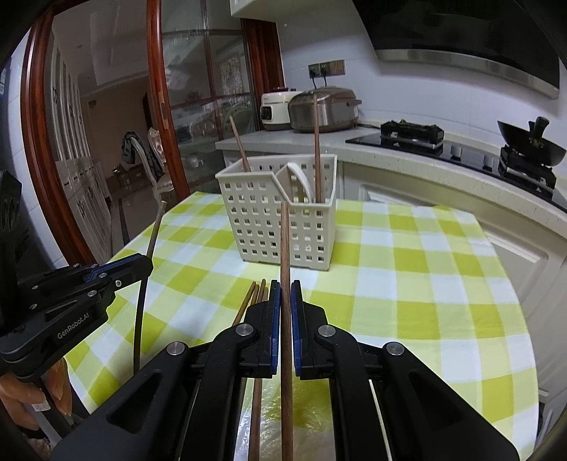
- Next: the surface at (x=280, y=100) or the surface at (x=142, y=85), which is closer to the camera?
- The surface at (x=280, y=100)
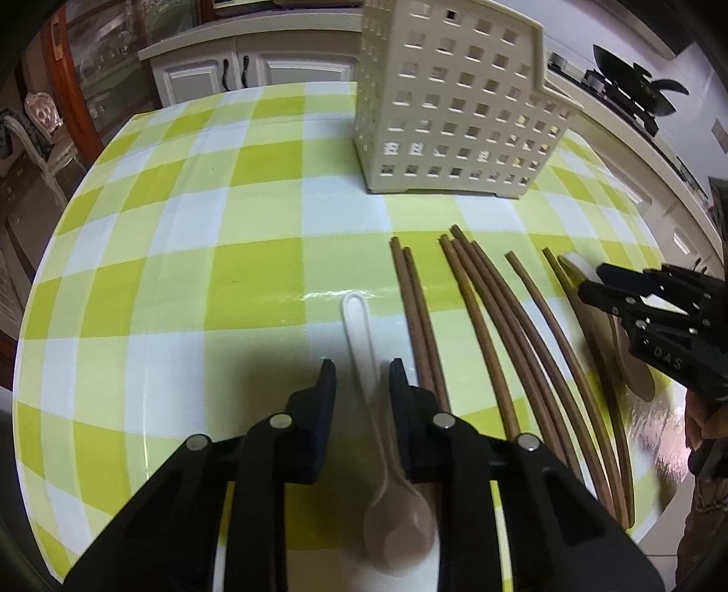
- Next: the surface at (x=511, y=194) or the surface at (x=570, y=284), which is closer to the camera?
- The surface at (x=570, y=284)
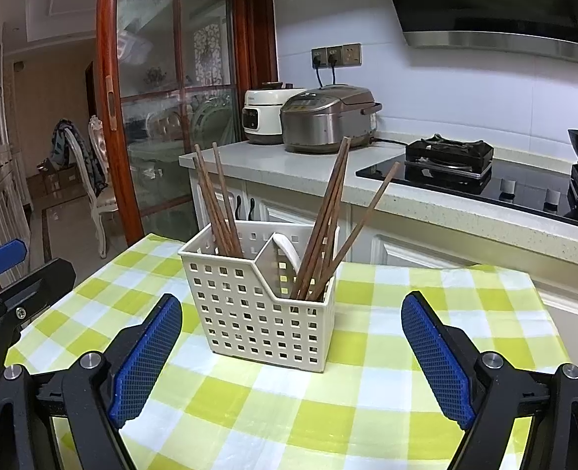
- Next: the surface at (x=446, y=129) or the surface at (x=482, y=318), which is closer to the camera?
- The surface at (x=482, y=318)
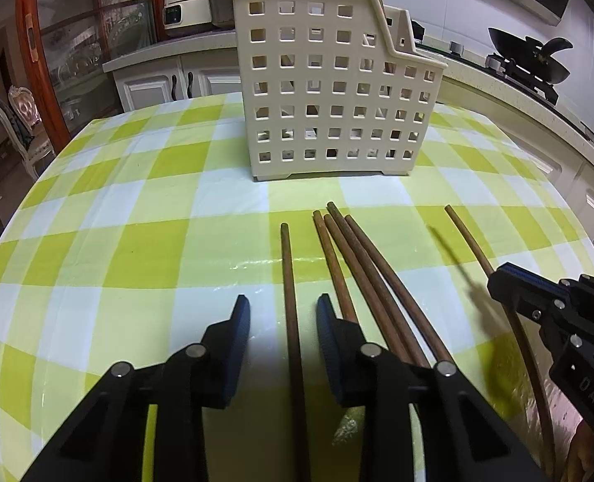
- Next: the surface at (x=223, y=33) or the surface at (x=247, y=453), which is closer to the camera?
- The surface at (x=247, y=453)
